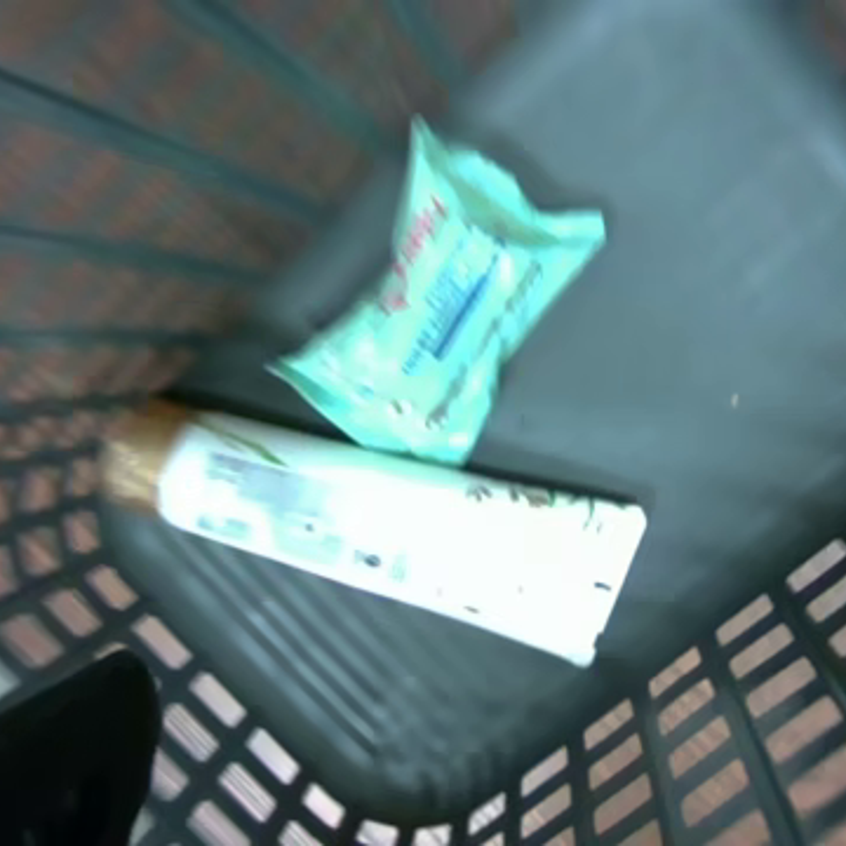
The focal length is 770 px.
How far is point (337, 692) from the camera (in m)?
0.358
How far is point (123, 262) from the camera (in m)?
0.229
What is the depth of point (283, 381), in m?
0.329
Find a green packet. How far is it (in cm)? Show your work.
Position in the image: (395, 372)
Opposite edges: (355, 441), (511, 178)
Size in the image = √((511 - 355)² + (441 - 178)²) = 306 px
Real size ≈ 12.1 cm
Distance = focal length × real size / size in the image = 770 × 12.1 / 306 = 30.4 cm
